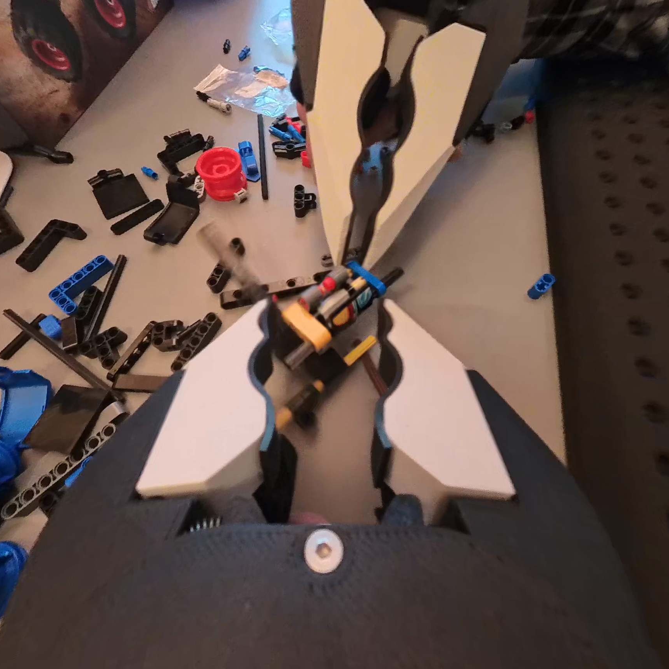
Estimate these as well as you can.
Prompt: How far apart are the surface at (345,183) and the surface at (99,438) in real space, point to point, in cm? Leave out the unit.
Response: 16.7

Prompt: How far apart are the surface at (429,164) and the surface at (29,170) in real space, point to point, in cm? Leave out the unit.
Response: 30.5

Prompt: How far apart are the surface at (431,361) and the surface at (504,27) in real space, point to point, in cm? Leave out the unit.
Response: 13.5

